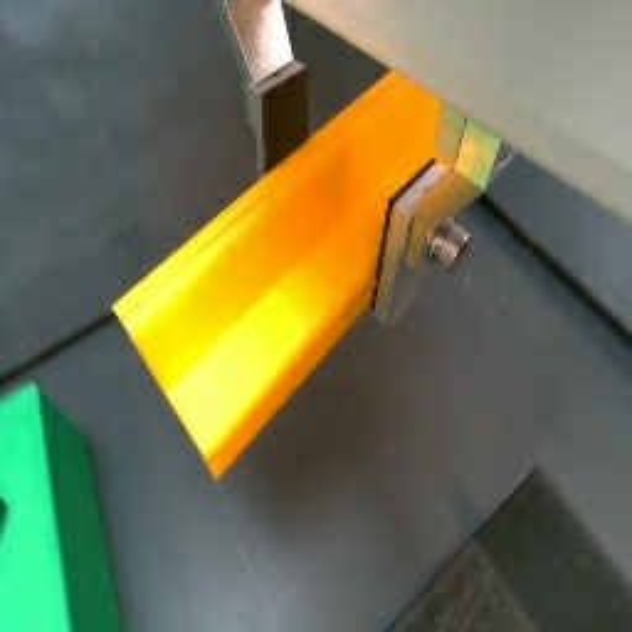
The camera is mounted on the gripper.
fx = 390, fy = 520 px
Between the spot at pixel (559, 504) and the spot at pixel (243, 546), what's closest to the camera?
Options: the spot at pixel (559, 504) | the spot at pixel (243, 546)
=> the spot at pixel (559, 504)
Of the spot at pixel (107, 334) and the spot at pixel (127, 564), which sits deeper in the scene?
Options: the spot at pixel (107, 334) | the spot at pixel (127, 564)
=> the spot at pixel (107, 334)
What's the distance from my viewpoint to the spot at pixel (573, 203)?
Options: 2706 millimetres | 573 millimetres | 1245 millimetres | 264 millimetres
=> 264 millimetres
